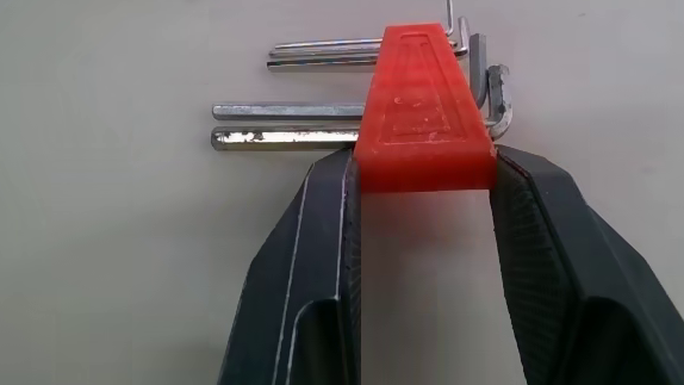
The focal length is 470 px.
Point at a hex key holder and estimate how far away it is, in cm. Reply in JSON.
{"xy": [423, 111], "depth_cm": 9.8}
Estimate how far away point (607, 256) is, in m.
0.060
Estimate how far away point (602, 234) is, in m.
0.063
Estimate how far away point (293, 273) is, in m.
0.061
